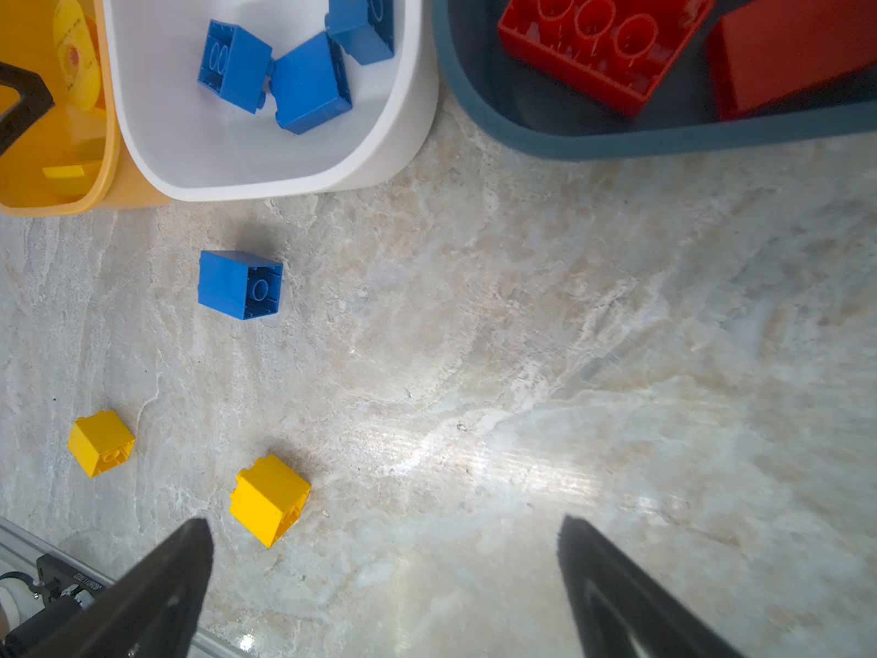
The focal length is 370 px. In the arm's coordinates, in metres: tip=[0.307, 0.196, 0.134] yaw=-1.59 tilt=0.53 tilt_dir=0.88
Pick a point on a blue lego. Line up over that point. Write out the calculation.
Blue lego: pixel (239, 279)
Going straight down, the gripper lands at: (473, 396)
Error right in the picture ≈ -0.131 m
Error up in the picture ≈ 0.059 m
Picture right, in the arm's axes = (cos(yaw), sin(yaw)) = (cos(-1.59), sin(-1.59)) = (-0.019, -1.000)
Picture up, in the arm's axes = (-sin(yaw), cos(yaw)) = (1.000, -0.019)
Move = error right * picture right + error up * picture up = -0.131 * (-0.019, -1.000) + 0.059 * (1.000, -0.019) = (0.061, 0.130) m
New position = tip + move = (0.307, 0.196) + (0.061, 0.130) = (0.368, 0.326) m
Length of the move = sqrt(0.061^2 + 0.130^2) = 0.144 m
Already lined up (within 0.02 m)? 0.144 >= 0.02, so no
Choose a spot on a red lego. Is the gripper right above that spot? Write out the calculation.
Red lego: pixel (608, 46)
Going straight down, the gripper lands at: (473, 396)
Error right in the picture ≈ 0.051 m
Error up in the picture ≈ 0.142 m
Picture right, in the arm's axes = (cos(yaw), sin(yaw)) = (cos(-1.59), sin(-1.59)) = (-0.019, -1.000)
Picture up, in the arm's axes = (-sin(yaw), cos(yaw)) = (1.000, -0.019)
Move = error right * picture right + error up * picture up = 0.051 * (-0.019, -1.000) + 0.142 * (1.000, -0.019) = (0.141, -0.054) m
New position = tip + move = (0.307, 0.196) + (0.141, -0.054) = (0.448, 0.142) m
Length of the move = sqrt(0.141^2 + (-0.054)^2) = 0.151 m
Lined up (within 0.02 m)? 0.151 >= 0.02, so no
